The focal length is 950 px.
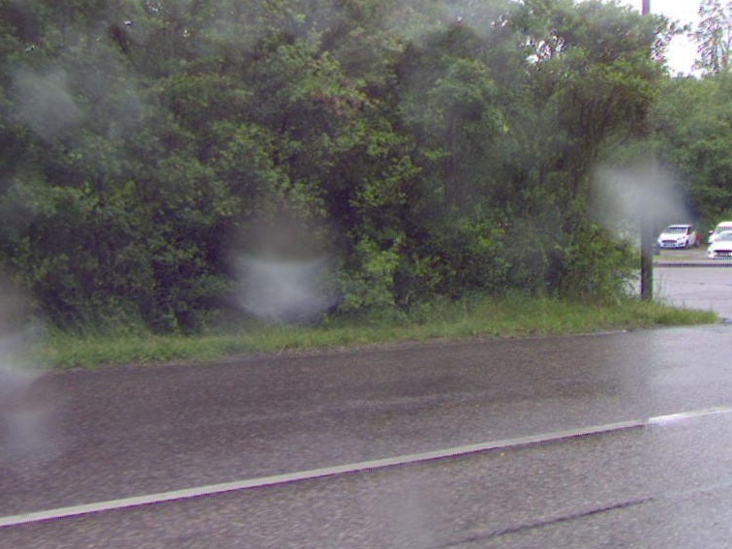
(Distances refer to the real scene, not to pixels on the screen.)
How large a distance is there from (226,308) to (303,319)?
3.87 ft

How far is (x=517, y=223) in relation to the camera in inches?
629

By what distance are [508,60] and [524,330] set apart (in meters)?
5.68

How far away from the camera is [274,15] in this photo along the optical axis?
48.6ft

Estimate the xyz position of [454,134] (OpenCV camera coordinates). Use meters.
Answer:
(1.47, -2.34, 16.97)

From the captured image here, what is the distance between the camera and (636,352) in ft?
35.8

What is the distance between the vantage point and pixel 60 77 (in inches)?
412

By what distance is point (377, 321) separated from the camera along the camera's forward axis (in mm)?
12239

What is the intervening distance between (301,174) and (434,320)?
8.22 feet

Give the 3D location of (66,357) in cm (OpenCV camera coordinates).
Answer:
(-296, 81, 918)

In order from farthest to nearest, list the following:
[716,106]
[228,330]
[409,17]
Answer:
[716,106] > [409,17] > [228,330]

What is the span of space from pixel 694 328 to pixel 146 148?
7.75 m

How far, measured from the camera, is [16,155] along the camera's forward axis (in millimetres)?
10217

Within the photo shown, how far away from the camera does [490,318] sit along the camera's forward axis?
13.4m

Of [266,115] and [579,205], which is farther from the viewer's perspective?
[579,205]

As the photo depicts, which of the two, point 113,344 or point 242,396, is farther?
point 242,396

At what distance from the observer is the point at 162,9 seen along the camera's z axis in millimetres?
12309

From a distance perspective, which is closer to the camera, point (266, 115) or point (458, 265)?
point (266, 115)

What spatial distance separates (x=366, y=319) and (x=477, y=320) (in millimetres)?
1794

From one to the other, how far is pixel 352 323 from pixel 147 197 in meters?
2.99

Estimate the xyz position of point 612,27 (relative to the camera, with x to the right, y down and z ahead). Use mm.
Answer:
(3838, -3819, 16143)

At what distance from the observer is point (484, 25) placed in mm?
13989

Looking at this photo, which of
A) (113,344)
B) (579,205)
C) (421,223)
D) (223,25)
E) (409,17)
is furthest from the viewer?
(579,205)
